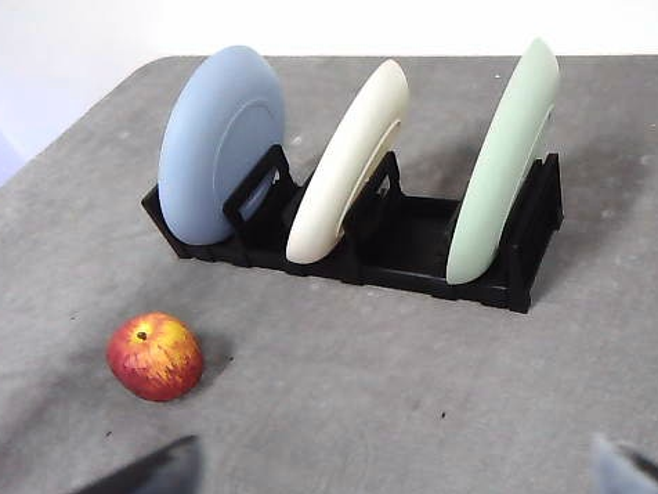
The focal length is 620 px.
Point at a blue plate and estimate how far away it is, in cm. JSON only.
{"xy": [223, 139], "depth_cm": 54.5}
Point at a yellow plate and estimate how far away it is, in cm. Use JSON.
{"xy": [349, 162], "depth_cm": 47.6}
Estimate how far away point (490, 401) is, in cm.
48.5
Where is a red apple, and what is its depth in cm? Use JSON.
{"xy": [156, 354], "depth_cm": 51.6}
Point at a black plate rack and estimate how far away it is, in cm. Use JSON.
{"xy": [415, 235], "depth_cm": 61.2}
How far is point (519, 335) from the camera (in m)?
0.518
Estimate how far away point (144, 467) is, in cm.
10.8
